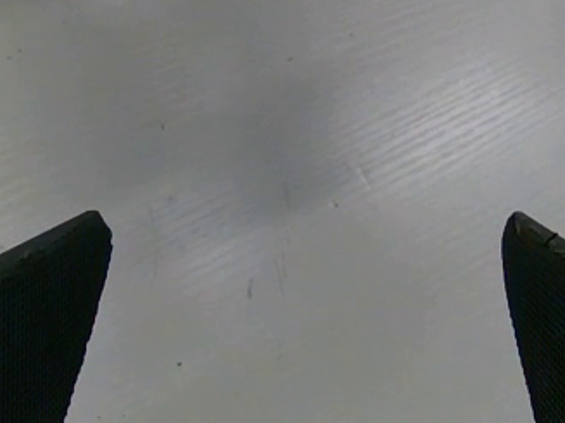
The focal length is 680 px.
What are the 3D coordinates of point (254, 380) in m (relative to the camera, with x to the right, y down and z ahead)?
(-0.011, 0.073, 0.303)

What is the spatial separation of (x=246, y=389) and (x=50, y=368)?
7.35 inches

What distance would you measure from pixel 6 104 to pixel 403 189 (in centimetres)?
16.0

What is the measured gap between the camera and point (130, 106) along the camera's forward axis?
0.243 m

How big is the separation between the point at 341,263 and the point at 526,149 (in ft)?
0.335

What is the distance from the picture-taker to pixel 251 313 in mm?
290

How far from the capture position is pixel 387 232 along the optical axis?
29.9 cm

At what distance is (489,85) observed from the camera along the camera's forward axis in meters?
0.289

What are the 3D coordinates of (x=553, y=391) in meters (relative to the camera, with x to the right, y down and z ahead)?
(0.046, 0.030, 0.114)

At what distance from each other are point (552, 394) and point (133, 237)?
0.587 ft

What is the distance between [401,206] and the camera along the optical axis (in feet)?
0.972

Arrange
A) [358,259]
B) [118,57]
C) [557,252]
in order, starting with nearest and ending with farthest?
[557,252] < [118,57] < [358,259]

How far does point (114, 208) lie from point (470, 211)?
0.519 ft

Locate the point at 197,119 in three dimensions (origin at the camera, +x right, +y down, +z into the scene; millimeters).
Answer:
(-31, -34, 252)

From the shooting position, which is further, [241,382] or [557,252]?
[241,382]

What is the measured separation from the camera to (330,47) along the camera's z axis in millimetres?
259

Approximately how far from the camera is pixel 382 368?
325mm

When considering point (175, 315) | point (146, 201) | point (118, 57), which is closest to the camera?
point (118, 57)

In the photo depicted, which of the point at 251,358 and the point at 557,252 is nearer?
the point at 557,252

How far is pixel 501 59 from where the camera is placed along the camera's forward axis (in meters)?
0.287

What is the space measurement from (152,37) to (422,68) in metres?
0.111

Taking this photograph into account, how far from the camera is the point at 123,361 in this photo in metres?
0.278

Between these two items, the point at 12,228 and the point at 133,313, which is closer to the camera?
the point at 12,228
